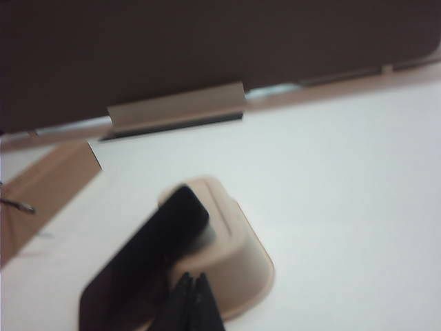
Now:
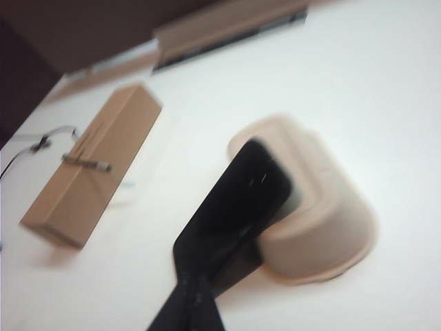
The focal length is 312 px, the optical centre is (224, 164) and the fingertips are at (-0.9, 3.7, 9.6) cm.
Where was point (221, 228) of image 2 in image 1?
[136, 265]
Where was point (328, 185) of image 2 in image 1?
[238, 228]
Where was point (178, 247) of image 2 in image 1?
[87, 293]
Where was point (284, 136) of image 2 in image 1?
[210, 192]
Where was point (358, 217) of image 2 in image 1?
[260, 258]
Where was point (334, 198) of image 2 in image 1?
[242, 236]
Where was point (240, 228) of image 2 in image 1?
[154, 261]
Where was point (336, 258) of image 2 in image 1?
[237, 299]
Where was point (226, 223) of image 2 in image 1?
[142, 260]
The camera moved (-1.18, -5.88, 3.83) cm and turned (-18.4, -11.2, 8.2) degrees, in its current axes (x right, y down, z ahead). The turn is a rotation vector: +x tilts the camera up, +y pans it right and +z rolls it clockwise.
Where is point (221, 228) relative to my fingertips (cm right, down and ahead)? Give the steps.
Same point in image 1: (136, 265)
Lens distortion: small
Corrected for the turn = (136, 265) rotated by (18.4, 11.2, -8.2) degrees = (209, 166)
Shift in y = 166 - 228 = -62 px
Pixels from centre = 166 - 164 = 2 px
Depth = (focal length * move down - pixels from centre * move ahead) / shift = (312 * (-5.88) - 2 * 3.83) / (-62) = (-1834.56 - 7.66) / (-62) = -1842.22 / (-62) = 29.7 cm
Right of the camera = (x - centre x) * depth / focal length = (221 - 224) * 29.7 / 312 = -0.3 cm
Down from the camera = (y - centre y) * depth / focal length = (228 - 164) * 29.7 / 312 = 6.1 cm
Offset = (right, down, depth) - fingertips = (-0.3, 6.1, 29.7) - (-0.9, 3.7, 9.6) = (0.6, 2.4, 20.1) cm
Between the fingers? no
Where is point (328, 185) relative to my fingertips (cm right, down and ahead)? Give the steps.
Same point in image 1: (238, 228)
Lens distortion: small
Corrected for the turn = (238, 228) rotated by (18.4, 11.2, -8.2) degrees = (302, 120)
Shift in y = 120 - 185 = -65 px
Pixels from centre = 120 - 164 = -44 px
Depth = (focal length * move down - pixels from centre * move ahead) / shift = (312 * (-5.88) - (-44) * 3.83) / (-65) = (-1834.56 - (-168.52)) / (-65) = -1666.04 / (-65) = 25.6 cm
Right of the camera = (x - centre x) * depth / focal length = (328 - 224) * 25.6 / 312 = 8.5 cm
Down from the camera = (y - centre y) * depth / focal length = (185 - 164) * 25.6 / 312 = 1.7 cm
Offset = (right, down, depth) - fingertips = (8.5, 1.7, 25.6) - (-0.9, 3.7, 9.6) = (9.4, -2.0, 16.0) cm
Between the fingers? no
